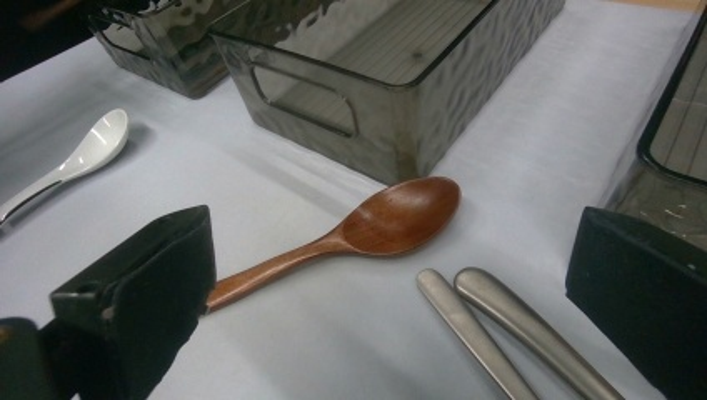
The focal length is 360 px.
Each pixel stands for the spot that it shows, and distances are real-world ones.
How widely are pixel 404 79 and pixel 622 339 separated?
24.6 cm

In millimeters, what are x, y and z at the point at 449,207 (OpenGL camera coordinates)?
(50, -4, -187)

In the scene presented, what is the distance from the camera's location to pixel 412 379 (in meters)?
0.155

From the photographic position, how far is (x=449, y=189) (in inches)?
7.52

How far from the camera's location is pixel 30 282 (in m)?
0.222

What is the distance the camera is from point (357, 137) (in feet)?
0.676

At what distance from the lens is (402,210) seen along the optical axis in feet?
0.632

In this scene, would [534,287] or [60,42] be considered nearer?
[534,287]

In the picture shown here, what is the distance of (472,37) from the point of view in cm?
18.8

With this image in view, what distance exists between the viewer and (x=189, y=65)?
0.990ft

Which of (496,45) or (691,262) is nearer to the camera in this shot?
(691,262)

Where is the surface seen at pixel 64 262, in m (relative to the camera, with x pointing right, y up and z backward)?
(-0.183, -0.040, -0.228)

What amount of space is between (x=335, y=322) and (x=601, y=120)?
0.679ft

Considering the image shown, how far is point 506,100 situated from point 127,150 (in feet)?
0.960

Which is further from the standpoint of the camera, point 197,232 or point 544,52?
point 544,52

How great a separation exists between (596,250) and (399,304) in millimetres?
110

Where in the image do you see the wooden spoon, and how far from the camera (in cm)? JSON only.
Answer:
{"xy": [359, 234], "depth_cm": 19.2}

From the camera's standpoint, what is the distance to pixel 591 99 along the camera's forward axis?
0.797 ft
